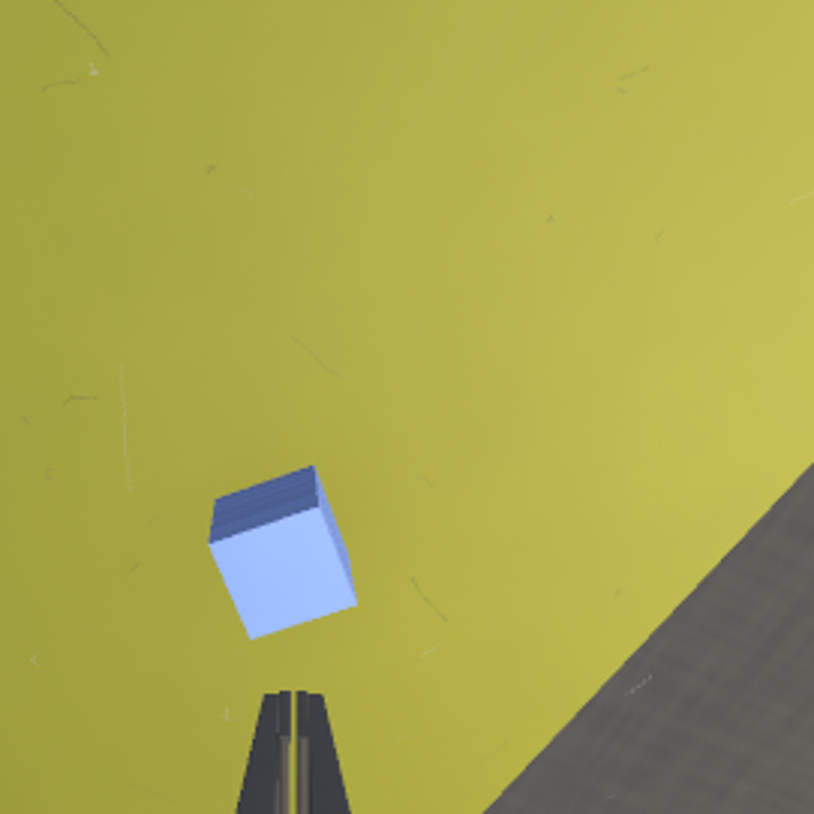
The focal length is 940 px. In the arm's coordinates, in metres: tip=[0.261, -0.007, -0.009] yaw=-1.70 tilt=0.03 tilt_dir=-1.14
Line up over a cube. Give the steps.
Cube: pixel (280, 554)
Where the gripper would land: (287, 556)
Error right in the picture: about -0.002 m
Error up in the picture: about 0.001 m
Picture right, in the arm's axes = (cos(yaw), sin(yaw)) = (cos(-1.70), sin(-1.70)) = (-0.129, -0.992)
Picture up, in the arm's axes = (-sin(yaw), cos(yaw)) = (0.992, -0.129)
Move = error right * picture right + error up * picture up = -0.002 * (-0.129, -0.992) + 0.001 * (0.992, -0.129) = (0.001, 0.002) m
Goal = tip + move = (0.261, -0.007) + (0.001, 0.002) = (0.262, -0.005) m
Distance to move = sqrt(0.001^2 + 0.002^2) = 0.002 m
Lined up before the move (within 0.02 m)? 0.002 < 0.02, so yes
